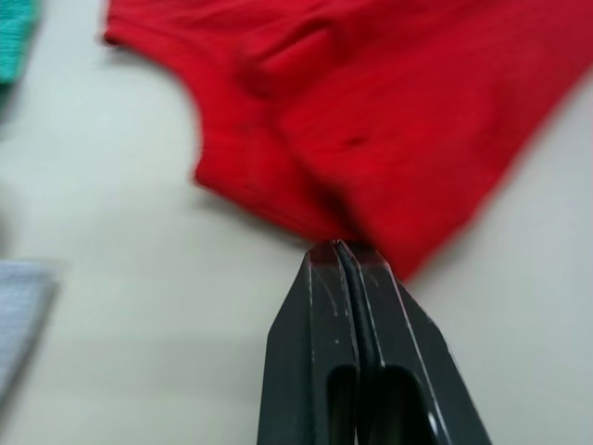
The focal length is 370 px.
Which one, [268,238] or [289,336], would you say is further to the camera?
[268,238]

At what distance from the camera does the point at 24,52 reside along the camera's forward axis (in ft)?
0.64

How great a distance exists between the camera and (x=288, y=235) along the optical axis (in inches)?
3.84

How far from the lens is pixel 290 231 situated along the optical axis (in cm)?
9.9

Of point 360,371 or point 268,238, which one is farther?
point 268,238

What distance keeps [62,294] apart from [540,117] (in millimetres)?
159

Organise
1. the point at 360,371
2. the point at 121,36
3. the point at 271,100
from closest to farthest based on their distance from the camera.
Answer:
the point at 360,371 → the point at 271,100 → the point at 121,36

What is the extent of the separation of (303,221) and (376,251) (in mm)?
25

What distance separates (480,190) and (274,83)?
72 mm

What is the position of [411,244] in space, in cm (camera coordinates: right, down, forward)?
(2.7, 0.5, 8.6)

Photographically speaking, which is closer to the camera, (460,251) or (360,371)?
(360,371)

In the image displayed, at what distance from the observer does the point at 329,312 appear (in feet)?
0.21

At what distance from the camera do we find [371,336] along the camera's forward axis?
0.06 metres

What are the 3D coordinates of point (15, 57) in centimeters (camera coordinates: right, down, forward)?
(-14.9, -8.7, 19.1)

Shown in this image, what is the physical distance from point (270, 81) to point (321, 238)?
0.06 meters

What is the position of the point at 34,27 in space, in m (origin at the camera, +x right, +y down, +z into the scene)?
(-0.148, -0.110, 0.204)

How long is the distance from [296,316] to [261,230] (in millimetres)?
40

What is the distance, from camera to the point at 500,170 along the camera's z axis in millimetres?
104

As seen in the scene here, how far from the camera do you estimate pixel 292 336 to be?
2.40 inches

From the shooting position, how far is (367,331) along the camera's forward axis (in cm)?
6.2

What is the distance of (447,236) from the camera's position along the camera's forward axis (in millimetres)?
90

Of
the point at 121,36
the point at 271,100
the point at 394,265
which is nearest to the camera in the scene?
the point at 394,265

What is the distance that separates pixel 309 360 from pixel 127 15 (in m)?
0.19
